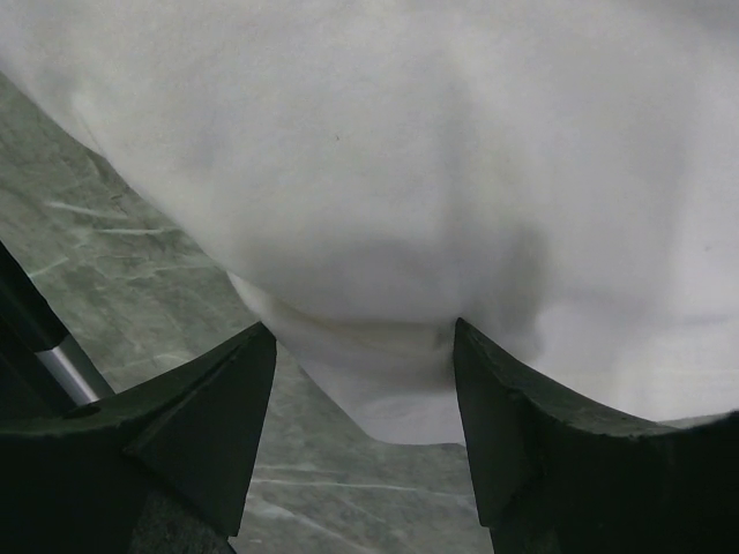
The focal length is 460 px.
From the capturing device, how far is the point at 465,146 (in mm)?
117

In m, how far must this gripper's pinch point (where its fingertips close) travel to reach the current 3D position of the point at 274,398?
0.061

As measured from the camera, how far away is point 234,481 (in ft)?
0.355

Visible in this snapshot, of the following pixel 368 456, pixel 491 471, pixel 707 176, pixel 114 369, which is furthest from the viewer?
pixel 368 456

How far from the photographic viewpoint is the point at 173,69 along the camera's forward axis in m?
0.102

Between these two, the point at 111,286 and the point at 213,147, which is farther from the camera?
the point at 111,286

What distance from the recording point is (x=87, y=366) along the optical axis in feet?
0.588

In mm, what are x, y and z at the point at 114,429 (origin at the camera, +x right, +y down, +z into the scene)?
(-36, 21, 62)

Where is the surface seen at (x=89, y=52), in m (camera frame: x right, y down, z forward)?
(-0.064, -0.049, 0.099)

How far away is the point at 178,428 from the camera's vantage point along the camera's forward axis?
7.8 centimetres

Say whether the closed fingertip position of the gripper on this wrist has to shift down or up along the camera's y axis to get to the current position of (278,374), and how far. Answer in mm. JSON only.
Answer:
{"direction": "down", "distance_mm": 21}

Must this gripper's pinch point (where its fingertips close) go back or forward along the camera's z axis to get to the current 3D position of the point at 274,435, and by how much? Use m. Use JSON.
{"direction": "forward", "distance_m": 0.050}

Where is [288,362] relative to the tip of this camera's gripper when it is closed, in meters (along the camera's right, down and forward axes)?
(-0.029, 0.015, 0.025)

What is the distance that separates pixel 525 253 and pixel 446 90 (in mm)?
53

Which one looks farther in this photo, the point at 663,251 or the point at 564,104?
the point at 663,251

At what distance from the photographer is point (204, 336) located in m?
0.168

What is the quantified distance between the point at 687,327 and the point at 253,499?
0.208 metres

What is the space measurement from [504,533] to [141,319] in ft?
0.455

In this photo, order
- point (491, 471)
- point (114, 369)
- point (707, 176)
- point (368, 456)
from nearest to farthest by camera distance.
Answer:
point (491, 471) < point (707, 176) < point (114, 369) < point (368, 456)

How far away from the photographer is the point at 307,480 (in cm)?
21.7

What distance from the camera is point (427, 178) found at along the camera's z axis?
0.389 feet

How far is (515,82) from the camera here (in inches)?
4.39

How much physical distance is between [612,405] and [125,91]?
7.47 inches

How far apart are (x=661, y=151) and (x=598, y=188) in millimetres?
19

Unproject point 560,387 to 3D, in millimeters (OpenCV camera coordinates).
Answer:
(37, 23, 91)

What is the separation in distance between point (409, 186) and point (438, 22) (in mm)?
38
